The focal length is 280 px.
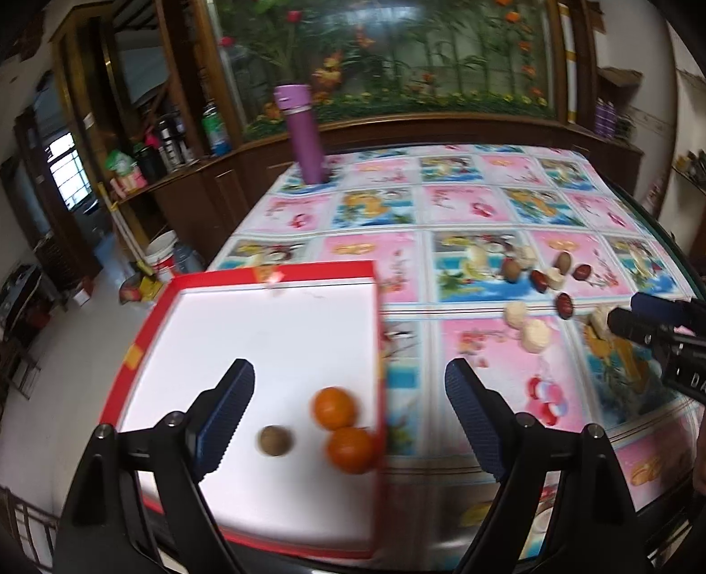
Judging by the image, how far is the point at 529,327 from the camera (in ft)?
0.666

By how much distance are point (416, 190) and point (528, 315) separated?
0.301 metres

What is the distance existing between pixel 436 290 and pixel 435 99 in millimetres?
1272

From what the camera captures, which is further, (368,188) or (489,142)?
(489,142)

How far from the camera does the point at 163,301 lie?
11.19 inches

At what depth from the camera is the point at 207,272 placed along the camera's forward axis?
30.9 centimetres

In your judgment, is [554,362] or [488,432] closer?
[488,432]

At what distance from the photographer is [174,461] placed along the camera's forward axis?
4.9 centimetres

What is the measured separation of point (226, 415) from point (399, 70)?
1472mm

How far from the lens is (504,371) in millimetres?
197

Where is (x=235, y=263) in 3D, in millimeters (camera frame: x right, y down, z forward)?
(-166, -33, 366)

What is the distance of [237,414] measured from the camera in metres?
0.087

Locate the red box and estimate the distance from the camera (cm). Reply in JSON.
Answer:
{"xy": [171, 304], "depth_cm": 29.9}

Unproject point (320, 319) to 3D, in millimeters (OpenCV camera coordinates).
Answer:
(-32, 32, 269)

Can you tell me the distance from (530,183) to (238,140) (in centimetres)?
139.7

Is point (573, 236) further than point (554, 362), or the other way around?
point (573, 236)

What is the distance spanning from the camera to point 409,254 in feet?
1.079

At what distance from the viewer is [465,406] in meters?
0.088
